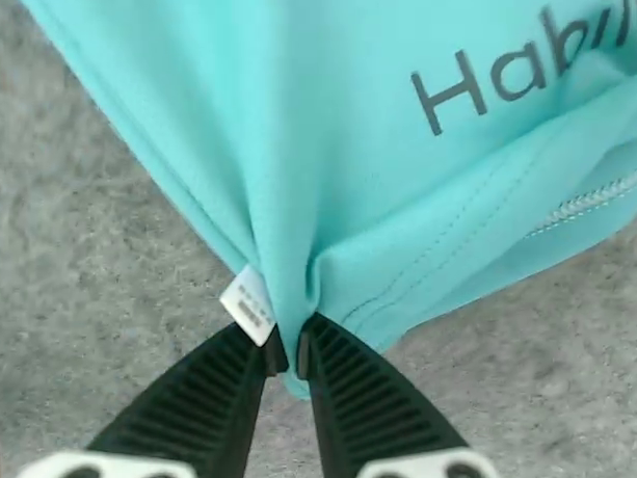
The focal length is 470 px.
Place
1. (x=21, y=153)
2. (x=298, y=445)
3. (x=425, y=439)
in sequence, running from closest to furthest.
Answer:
(x=425, y=439) → (x=21, y=153) → (x=298, y=445)

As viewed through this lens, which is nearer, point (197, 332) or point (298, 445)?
point (197, 332)

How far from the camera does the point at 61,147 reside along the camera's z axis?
154mm

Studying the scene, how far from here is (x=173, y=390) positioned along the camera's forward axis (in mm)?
93

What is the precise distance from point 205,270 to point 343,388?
92mm

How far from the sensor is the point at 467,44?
0.14 meters

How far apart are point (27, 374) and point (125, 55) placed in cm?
13.4

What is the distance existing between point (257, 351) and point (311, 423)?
112mm

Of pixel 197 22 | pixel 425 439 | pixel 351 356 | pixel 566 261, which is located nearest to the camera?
pixel 425 439

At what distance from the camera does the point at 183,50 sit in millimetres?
135

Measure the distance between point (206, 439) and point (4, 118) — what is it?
12.6 centimetres

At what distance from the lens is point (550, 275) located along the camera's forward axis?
0.19m

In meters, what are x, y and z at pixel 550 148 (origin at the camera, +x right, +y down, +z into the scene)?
(0.071, -0.028, 0.144)

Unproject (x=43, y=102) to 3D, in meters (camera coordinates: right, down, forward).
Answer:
(-0.086, -0.043, 0.148)

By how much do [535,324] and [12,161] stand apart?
205mm

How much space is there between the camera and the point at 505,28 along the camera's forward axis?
0.14 m

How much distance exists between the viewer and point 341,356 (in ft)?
0.36

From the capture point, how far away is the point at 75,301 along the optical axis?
17.7cm

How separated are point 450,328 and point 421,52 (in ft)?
0.36

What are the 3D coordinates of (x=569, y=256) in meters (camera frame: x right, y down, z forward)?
(0.092, 0.006, 0.170)

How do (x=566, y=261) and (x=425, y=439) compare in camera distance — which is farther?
(x=566, y=261)

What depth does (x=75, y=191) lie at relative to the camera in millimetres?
160

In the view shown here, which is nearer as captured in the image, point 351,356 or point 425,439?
point 425,439
